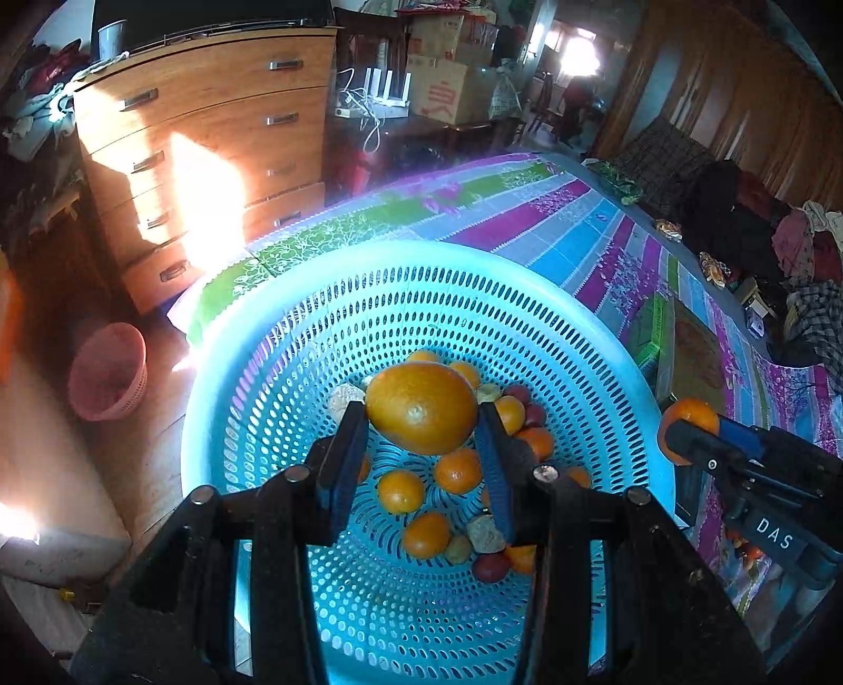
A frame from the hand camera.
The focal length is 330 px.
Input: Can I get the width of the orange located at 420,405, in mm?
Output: 39 millimetres
